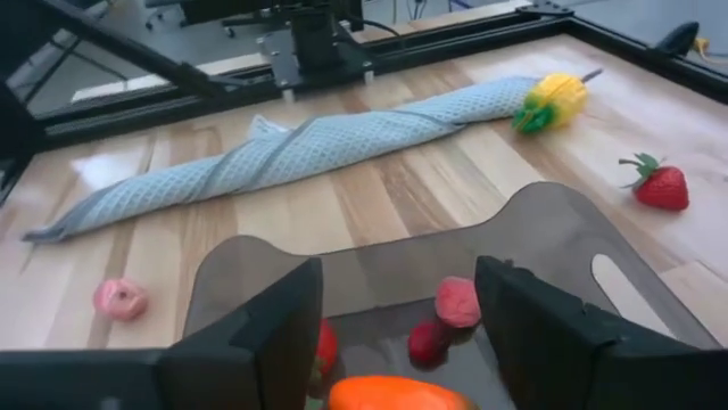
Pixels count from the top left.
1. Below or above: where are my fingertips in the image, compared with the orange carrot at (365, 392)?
above
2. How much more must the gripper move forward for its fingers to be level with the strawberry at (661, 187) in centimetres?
16.0
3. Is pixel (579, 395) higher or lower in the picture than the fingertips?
lower
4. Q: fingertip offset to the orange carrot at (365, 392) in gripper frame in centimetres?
left by 1.0, down by 8.5 and forward by 3.5
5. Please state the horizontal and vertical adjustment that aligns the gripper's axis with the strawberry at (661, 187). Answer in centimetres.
right by 20.6 and down by 2.4
